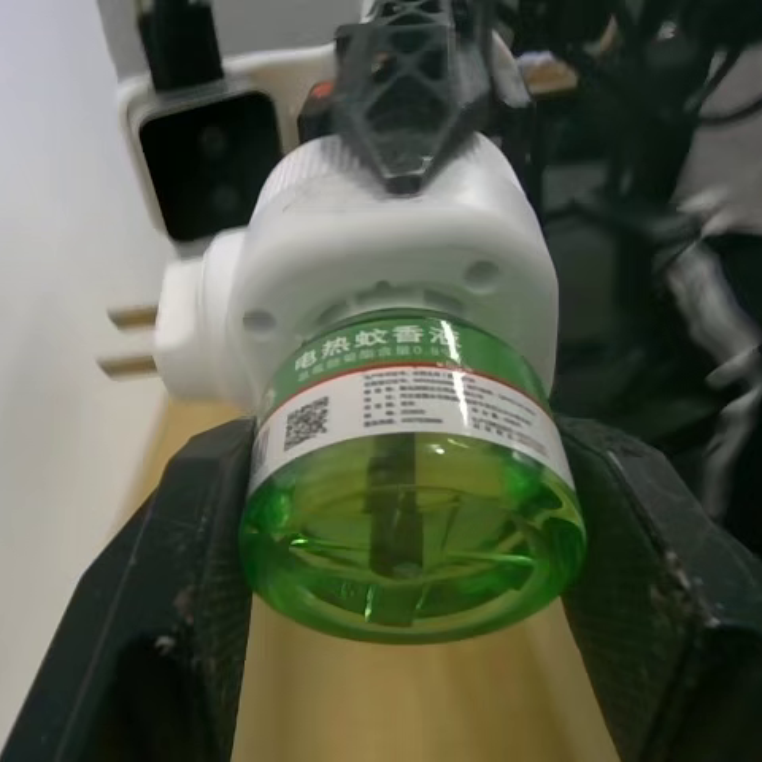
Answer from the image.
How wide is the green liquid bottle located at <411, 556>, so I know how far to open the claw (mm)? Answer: About 36 mm.
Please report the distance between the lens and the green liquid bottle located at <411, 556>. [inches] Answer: Roughly 2.8 in.
